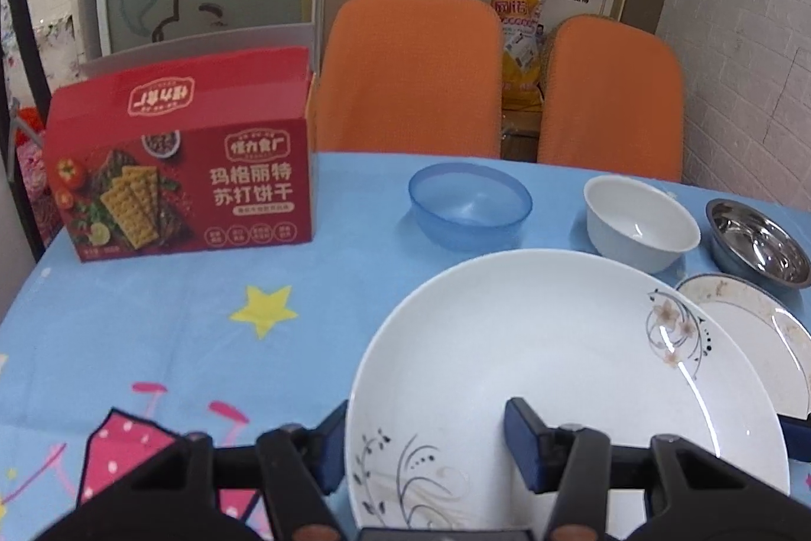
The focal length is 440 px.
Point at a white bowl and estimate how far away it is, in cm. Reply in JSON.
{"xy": [636, 223], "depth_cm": 41.3}
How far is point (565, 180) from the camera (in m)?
0.480
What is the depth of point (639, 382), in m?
0.179
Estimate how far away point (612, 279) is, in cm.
18.7
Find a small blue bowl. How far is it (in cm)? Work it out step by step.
Location: (471, 207)
Endpoints: (411, 199), (528, 215)
Apparent size = sqrt((528 - 411)^2 + (215 - 199)^2) = 118 px
Real size ≈ 9.8 cm
Depth = focal length * real size / apparent size = 440 * 9.8 / 118 = 36.5 cm
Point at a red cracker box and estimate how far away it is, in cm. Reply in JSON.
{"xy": [179, 154], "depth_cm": 26.1}
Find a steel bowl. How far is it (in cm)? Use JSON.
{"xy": [751, 248], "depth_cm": 41.0}
